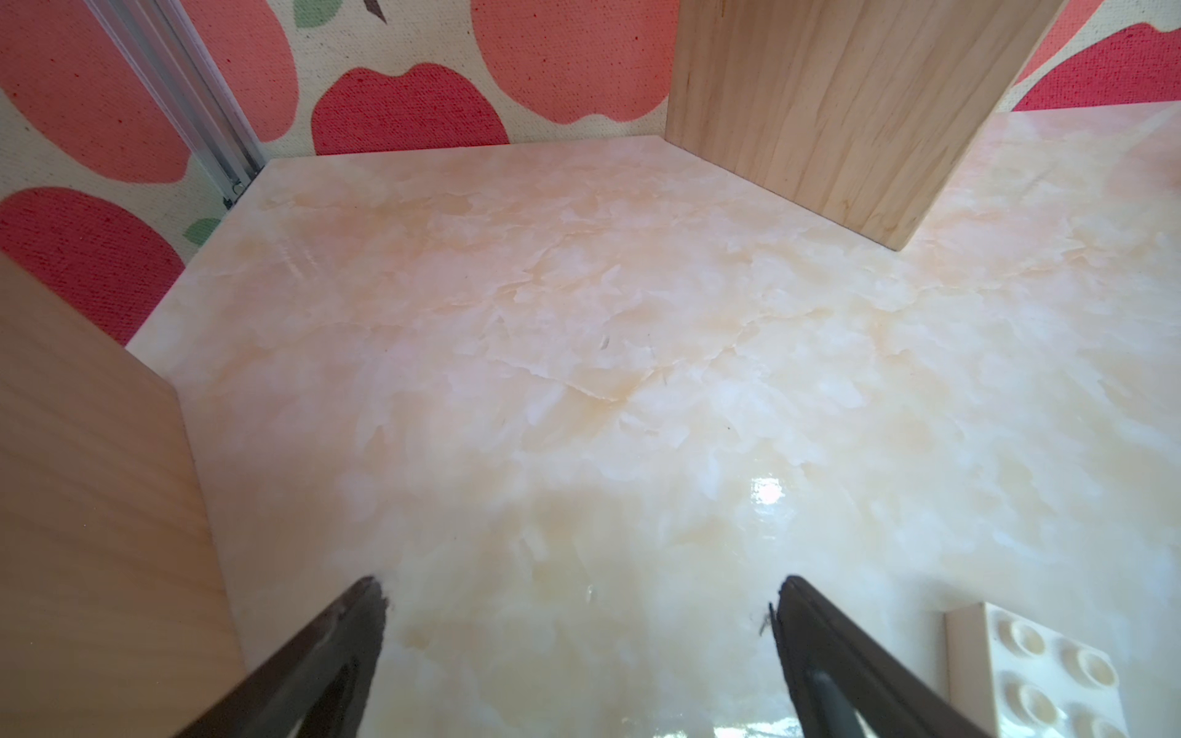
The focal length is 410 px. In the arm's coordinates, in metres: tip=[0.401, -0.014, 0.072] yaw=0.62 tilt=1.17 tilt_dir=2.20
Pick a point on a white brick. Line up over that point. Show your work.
White brick: at (1035, 677)
Going straight down, the gripper lands at: (590, 642)
Error right in the image ≈ 0.128 m
Error up in the image ≈ -0.012 m
Image right, in the arm's axes = (cos(yaw), sin(yaw)) = (cos(0.62), sin(0.62)) = (0.814, 0.581)
Image up, in the arm's axes = (-sin(yaw), cos(yaw)) = (-0.581, 0.814)
Move = error right × image right + error up × image up = 0.128 × (0.814, 0.581) + (-0.012) × (-0.581, 0.814) = (0.111, 0.065) m
New position = tip + move = (0.401, -0.014) + (0.111, 0.065) = (0.512, 0.051) m
Distance to move = √(0.111² + 0.065²) = 0.129 m
Lined up to begin with (within 0.02 m)? 0.129 ≥ 0.02, so no
